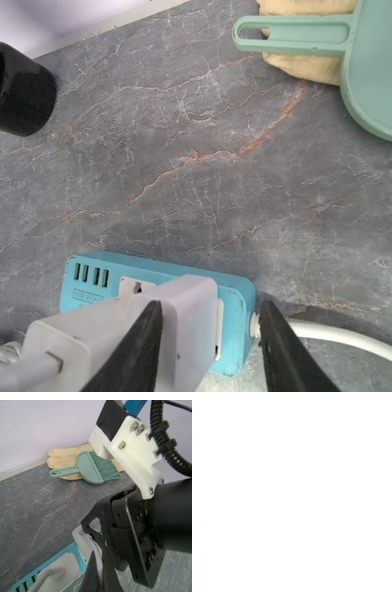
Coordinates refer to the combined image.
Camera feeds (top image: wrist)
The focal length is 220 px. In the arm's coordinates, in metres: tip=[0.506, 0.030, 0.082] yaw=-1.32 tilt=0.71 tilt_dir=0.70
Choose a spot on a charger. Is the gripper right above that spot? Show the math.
Charger: pixel (186, 295)
Where the gripper would land: (233, 292)
Error right in the picture ≈ -0.010 m
Error up in the picture ≈ 0.008 m
Picture right, in the arm's axes = (cos(yaw), sin(yaw)) = (cos(-1.32), sin(-1.32)) = (0.248, -0.969)
Picture up, in the arm's axes = (-sin(yaw), cos(yaw)) = (0.969, 0.248)
Move = error right · picture right + error up · picture up = -0.010 · (0.248, -0.969) + 0.008 · (0.969, 0.248) = (0.005, 0.012) m
New position = tip + move = (0.506, 0.030) + (0.005, 0.012) = (0.511, 0.042) m
Length of the move = √(0.005² + 0.012²) = 0.013 m
Lined up (within 0.02 m)? 0.013 < 0.02, so yes
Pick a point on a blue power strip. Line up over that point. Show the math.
Blue power strip: pixel (84, 288)
Where the gripper would land: (233, 292)
Error right in the picture ≈ -0.125 m
Error up in the picture ≈ -0.008 m
Picture right, in the arm's axes = (cos(yaw), sin(yaw)) = (cos(-1.32), sin(-1.32)) = (0.248, -0.969)
Picture up, in the arm's axes = (-sin(yaw), cos(yaw)) = (0.969, 0.248)
Move = error right · picture right + error up · picture up = -0.125 · (0.248, -0.969) + (-0.008) · (0.969, 0.248) = (-0.039, 0.119) m
New position = tip + move = (0.506, 0.030) + (-0.039, 0.119) = (0.467, 0.149) m
Length of the move = √((-0.039)² + 0.119²) = 0.125 m
Lined up before the move (within 0.02 m)? 0.125 ≥ 0.02, so no
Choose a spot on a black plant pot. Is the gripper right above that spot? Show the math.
Black plant pot: pixel (6, 91)
Where the gripper would land: (233, 292)
Error right in the picture ≈ -0.243 m
Error up in the picture ≈ 0.171 m
Picture right, in the arm's axes = (cos(yaw), sin(yaw)) = (cos(-1.32), sin(-1.32)) = (0.248, -0.969)
Picture up, in the arm's axes = (-sin(yaw), cos(yaw)) = (0.969, 0.248)
Move = error right · picture right + error up · picture up = -0.243 · (0.248, -0.969) + 0.171 · (0.969, 0.248) = (0.105, 0.278) m
New position = tip + move = (0.506, 0.030) + (0.105, 0.278) = (0.611, 0.308) m
Length of the move = √(0.105² + 0.278²) = 0.297 m
Lined up (within 0.02 m)? 0.297 ≥ 0.02, so no
